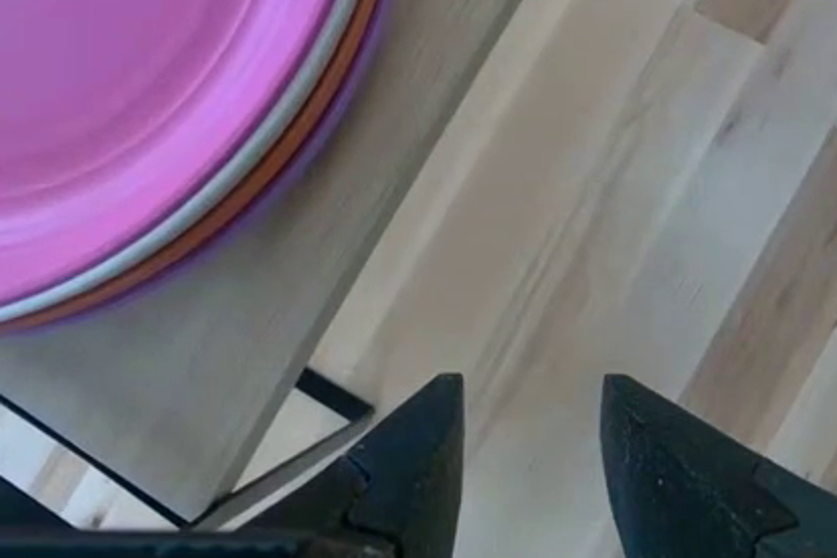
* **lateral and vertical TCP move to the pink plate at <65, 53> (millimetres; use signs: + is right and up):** [-101, +56]
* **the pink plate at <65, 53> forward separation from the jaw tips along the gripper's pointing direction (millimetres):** 53
